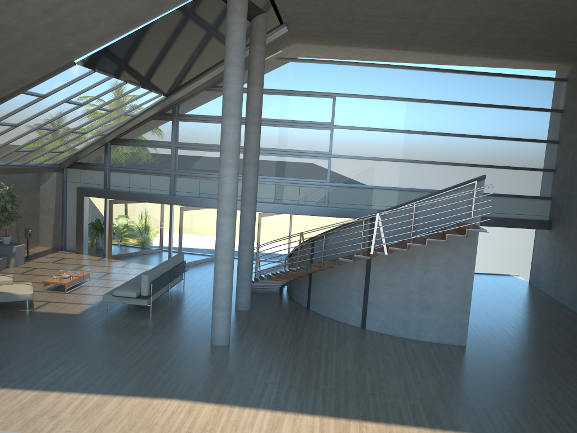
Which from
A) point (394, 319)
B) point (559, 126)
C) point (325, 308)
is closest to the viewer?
point (394, 319)

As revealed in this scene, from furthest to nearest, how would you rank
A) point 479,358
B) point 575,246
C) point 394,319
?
point 575,246, point 394,319, point 479,358

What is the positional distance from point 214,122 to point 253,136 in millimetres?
4523

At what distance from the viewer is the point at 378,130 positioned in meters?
15.4

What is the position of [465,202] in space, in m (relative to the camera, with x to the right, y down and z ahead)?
(3.65, -0.28, 10.28)

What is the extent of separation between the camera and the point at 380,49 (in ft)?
49.2

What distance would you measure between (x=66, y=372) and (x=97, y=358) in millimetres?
671

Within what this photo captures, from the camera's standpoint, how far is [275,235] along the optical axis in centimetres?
1639

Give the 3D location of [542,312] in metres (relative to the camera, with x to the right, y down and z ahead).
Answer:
(6.93, 2.61, 13.64)

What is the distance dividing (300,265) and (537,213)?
332 inches

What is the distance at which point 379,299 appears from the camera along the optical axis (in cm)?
1104

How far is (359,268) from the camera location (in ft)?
37.0

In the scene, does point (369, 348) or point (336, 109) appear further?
point (336, 109)

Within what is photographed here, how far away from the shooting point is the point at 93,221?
19.6 metres

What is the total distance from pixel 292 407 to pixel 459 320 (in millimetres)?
4717

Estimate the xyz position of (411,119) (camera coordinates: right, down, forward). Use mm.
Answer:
(3806, -2987, 15448)

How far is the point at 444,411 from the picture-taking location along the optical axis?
7.71 metres

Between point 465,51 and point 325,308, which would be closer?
point 325,308

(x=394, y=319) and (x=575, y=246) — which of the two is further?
(x=575, y=246)

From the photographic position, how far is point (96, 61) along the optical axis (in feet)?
32.0

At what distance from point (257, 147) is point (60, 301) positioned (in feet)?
19.4

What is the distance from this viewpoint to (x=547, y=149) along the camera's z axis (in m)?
15.9

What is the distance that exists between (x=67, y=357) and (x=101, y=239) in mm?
9371
